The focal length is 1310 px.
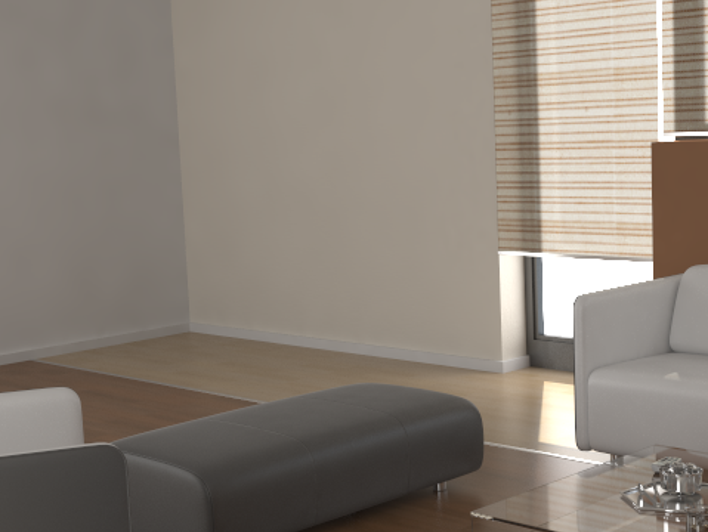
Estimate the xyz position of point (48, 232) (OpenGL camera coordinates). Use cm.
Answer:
(-188, 20, -806)

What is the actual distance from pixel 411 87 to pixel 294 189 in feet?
3.76

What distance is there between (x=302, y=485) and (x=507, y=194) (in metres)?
2.99

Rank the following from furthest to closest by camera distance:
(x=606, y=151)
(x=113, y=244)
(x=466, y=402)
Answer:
(x=113, y=244), (x=606, y=151), (x=466, y=402)

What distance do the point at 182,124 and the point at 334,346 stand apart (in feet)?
6.35

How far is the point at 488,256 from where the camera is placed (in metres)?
6.93

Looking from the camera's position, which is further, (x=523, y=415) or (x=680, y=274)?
(x=523, y=415)

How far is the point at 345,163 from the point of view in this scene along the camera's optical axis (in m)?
7.63

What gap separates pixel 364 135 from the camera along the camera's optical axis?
749cm

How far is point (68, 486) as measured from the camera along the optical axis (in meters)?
2.90

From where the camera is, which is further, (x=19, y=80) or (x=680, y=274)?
(x=19, y=80)

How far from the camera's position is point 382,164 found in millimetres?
7421

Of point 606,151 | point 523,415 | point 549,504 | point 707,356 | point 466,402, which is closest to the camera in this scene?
point 549,504

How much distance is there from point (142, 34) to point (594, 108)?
3398 millimetres

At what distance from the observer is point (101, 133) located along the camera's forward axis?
8299mm

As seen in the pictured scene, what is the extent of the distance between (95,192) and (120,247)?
398 millimetres

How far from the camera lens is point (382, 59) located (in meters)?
7.33

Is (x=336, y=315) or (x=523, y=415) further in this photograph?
(x=336, y=315)

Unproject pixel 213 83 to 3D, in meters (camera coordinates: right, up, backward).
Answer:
(-0.90, 1.17, -8.41)

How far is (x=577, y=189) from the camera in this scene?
6.46 m

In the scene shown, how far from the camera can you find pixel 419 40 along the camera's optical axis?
712cm

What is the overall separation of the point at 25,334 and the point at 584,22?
3863 millimetres

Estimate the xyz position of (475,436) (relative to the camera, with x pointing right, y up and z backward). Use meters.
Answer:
(0.44, -0.62, -4.75)
